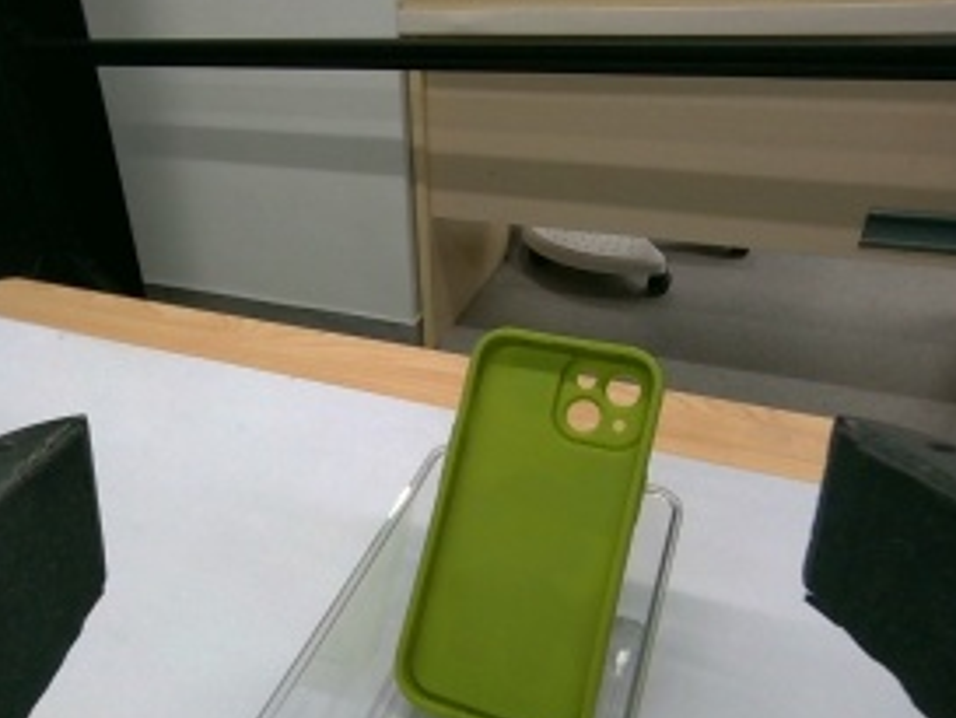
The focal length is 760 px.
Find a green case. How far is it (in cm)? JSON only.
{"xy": [506, 632], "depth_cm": 28.7}
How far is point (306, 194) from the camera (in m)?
1.642
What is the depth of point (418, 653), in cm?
29.6
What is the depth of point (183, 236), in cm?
185.1
